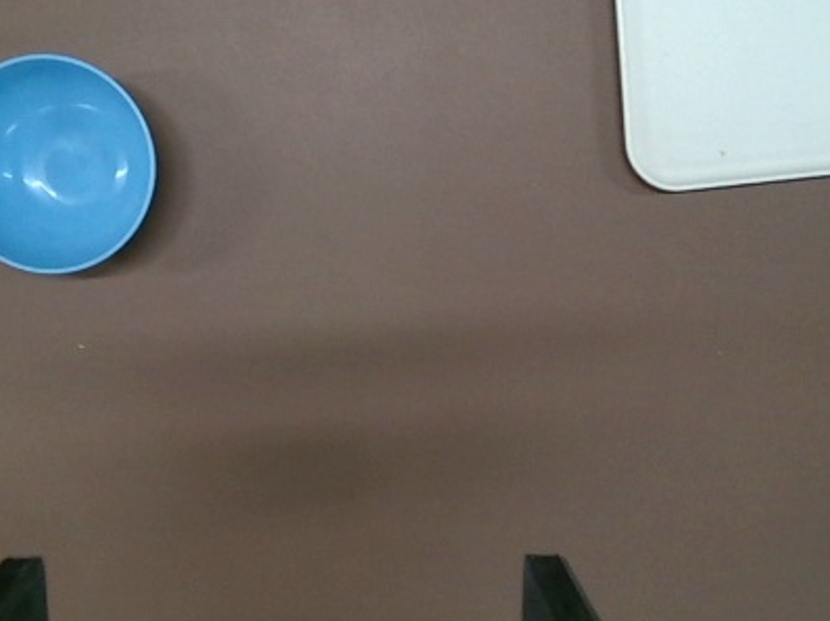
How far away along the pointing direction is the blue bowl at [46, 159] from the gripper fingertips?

Something like 38 centimeters.

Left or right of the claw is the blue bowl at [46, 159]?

Hmm, left.

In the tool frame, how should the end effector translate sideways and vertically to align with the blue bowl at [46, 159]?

You'd move 18 centimeters left and 10 centimeters up.

